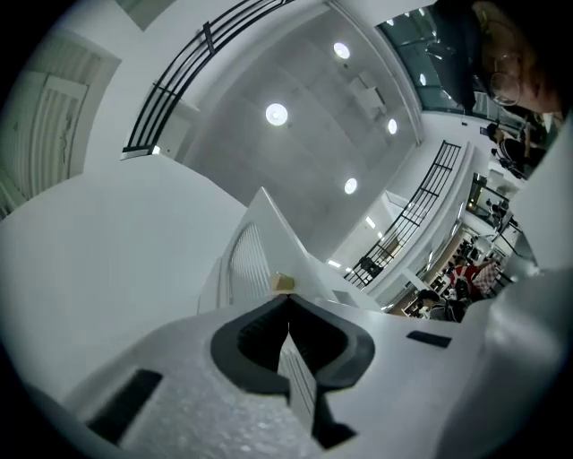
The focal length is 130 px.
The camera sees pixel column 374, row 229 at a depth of 611 centimeters.
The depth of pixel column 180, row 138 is 255 centimeters.
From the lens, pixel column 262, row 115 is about 319 centimeters away.
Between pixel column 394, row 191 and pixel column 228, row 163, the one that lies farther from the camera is pixel column 394, row 191.
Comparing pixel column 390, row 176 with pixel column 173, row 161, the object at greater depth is pixel column 390, row 176.
